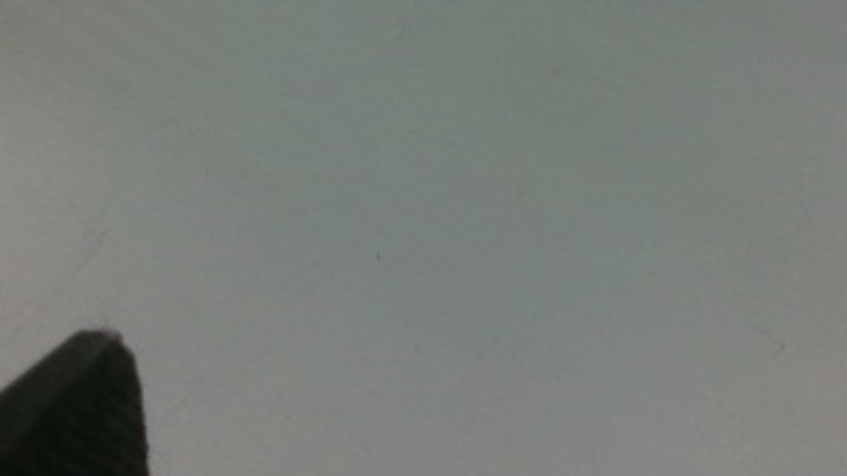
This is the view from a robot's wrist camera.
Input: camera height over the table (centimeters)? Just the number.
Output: 33.4
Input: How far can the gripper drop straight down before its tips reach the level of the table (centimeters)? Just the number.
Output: 23.6
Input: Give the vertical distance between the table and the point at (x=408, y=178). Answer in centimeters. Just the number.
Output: 0.0
